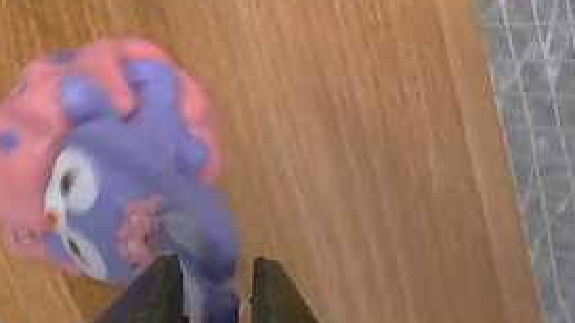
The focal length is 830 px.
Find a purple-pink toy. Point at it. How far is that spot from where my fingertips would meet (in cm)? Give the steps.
Where the fingertips would meet: pixel (216, 275), depth ≈ 14.9 cm
Purple-pink toy: pixel (99, 145), depth ≈ 16.1 cm
Ahead = object depth - fingertip depth = 16.1 - 14.9 = 1.2 cm
Right of the fingertips ≈ -2.3 cm
Down from the fingertips ≈ -2.4 cm
Distance = sqrt(ahead^2 + right^2 + down^2) = sqrt(1.2^2 + (-2.3)^2 + (-2.4)^2) = 3.5 cm
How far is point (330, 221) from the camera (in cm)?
26.6
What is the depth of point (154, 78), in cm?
17.6
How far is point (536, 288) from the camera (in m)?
0.331
